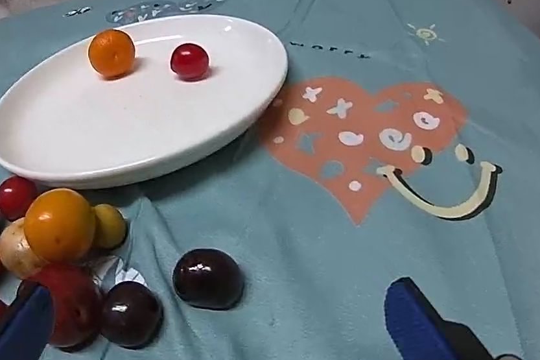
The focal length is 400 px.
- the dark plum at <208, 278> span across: 0.034 meters
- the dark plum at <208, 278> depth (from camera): 0.176 meters
